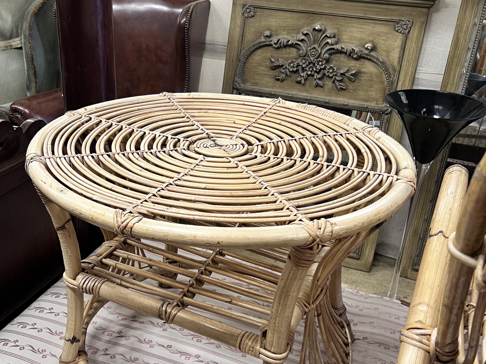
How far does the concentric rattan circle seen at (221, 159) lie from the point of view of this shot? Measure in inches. Maybe 49.7 inches.
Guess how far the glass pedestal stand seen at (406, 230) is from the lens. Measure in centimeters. About 193.7 centimeters.
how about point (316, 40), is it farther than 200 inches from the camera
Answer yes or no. No.
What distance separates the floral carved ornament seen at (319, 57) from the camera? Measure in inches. Maybe 78.7 inches.
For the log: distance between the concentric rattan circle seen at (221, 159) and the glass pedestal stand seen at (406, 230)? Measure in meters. 0.866 meters or so.
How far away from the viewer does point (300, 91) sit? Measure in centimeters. It's 206.6 centimeters away.
